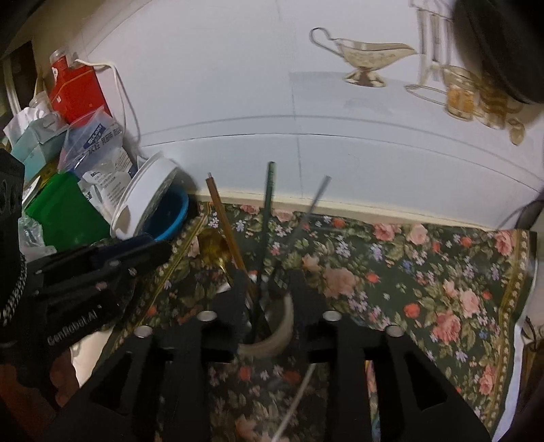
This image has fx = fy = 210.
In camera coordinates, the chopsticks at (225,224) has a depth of 0.214 meters.
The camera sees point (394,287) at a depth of 0.278 meters.
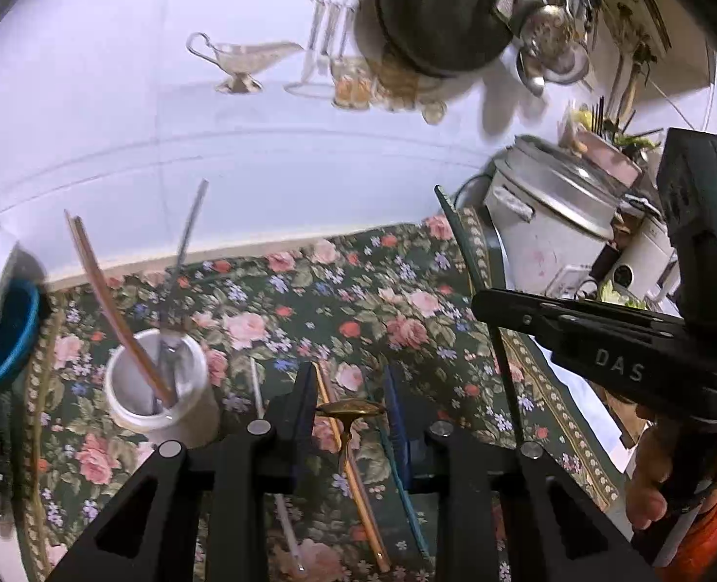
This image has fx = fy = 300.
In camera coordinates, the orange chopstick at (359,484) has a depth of 0.240 meters.
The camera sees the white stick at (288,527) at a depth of 0.194 meters.
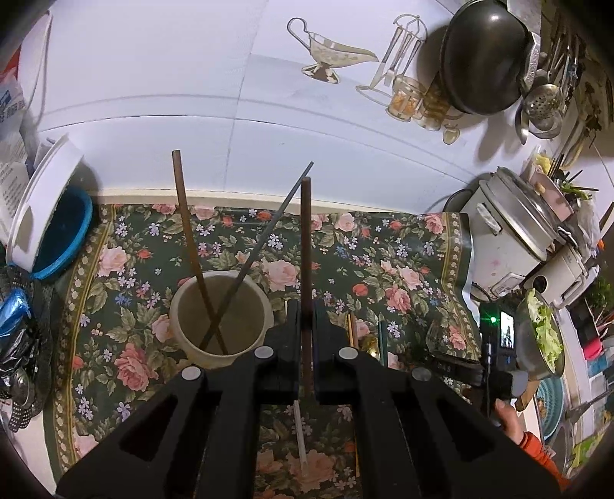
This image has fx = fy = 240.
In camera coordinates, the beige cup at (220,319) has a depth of 0.215 meters.
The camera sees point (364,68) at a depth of 0.254 meters.
